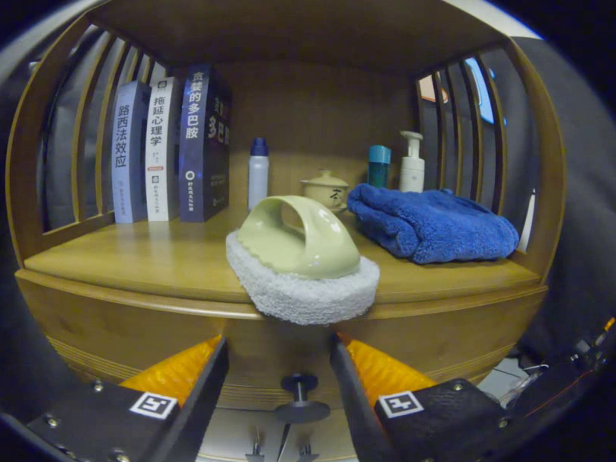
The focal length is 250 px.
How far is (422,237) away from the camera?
0.20 m

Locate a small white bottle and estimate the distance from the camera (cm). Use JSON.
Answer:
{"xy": [258, 173], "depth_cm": 36.2}

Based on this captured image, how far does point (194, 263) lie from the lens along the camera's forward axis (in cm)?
17.7

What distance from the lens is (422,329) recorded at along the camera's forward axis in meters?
0.15

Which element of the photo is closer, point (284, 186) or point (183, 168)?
point (183, 168)

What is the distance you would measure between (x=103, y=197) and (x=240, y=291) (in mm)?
278

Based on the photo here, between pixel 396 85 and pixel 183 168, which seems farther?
pixel 396 85

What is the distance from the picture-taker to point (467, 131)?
1.032 feet

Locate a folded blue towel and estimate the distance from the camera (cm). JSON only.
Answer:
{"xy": [431, 224], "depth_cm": 19.9}

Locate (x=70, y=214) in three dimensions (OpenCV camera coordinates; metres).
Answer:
(-0.292, -0.032, 0.203)

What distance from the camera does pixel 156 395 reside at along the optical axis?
5.8cm

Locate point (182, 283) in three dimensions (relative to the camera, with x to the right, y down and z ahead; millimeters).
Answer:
(-80, 38, 142)

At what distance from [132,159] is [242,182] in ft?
0.73

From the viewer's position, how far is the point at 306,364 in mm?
142

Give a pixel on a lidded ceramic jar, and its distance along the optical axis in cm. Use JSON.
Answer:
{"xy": [326, 188], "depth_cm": 36.8}

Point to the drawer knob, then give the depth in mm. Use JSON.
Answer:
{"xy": [300, 396], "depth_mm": 125}

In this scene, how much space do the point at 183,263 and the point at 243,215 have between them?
20.6 centimetres

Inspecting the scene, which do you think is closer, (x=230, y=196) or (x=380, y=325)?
(x=380, y=325)

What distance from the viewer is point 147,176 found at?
0.28 meters

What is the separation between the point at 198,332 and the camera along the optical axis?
0.13 meters

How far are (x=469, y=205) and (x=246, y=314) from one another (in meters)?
0.31

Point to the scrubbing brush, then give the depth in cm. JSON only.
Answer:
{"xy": [301, 262], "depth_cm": 12.2}

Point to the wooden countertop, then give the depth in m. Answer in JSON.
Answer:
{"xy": [134, 262], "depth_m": 0.163}
